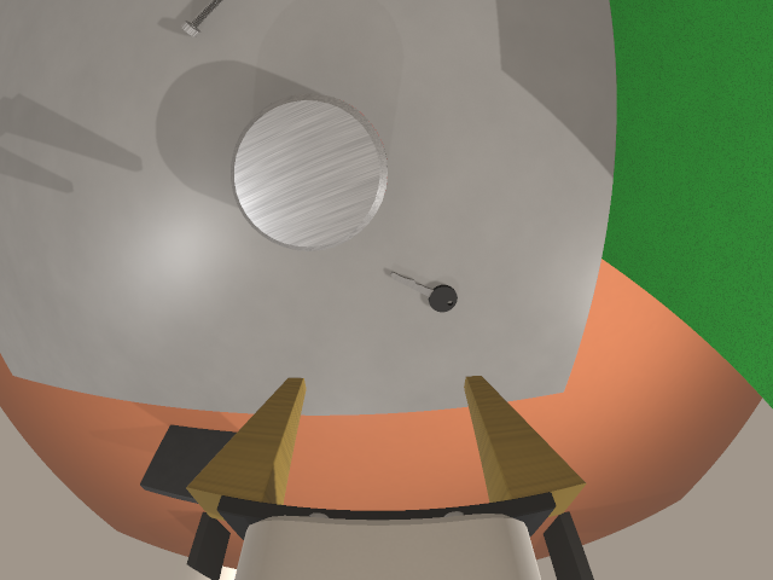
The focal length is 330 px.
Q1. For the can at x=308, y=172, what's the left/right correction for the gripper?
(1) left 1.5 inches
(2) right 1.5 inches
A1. (1) left 1.5 inches

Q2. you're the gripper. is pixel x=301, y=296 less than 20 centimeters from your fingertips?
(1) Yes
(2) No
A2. (1) Yes

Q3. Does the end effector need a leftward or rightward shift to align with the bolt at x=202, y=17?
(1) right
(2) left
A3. (2) left

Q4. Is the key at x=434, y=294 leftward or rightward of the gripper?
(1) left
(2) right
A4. (2) right

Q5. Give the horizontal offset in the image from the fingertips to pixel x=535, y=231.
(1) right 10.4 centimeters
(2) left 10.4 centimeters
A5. (1) right 10.4 centimeters

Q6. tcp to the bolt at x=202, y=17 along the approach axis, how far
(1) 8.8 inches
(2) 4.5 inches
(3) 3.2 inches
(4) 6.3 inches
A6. (3) 3.2 inches

